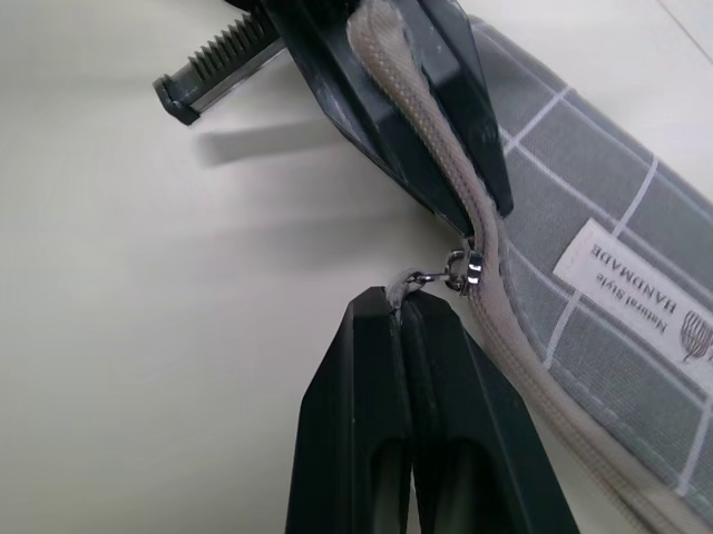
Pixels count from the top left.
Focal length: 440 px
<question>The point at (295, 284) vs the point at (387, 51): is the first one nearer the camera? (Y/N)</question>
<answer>N</answer>
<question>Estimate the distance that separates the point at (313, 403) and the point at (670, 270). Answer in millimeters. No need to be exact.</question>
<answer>109 millimeters</answer>
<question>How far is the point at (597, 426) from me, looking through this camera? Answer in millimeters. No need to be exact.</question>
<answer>95 millimeters</answer>
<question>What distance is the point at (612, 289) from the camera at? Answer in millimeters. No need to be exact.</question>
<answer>113 millimeters</answer>
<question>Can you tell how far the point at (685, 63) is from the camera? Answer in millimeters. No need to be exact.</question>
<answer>230 millimeters</answer>
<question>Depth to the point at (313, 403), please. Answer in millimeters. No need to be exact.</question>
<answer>63 millimeters</answer>
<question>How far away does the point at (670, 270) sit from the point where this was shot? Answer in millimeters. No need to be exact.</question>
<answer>119 millimeters</answer>
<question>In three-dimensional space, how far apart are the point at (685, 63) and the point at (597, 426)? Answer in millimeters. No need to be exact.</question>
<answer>232 millimeters</answer>
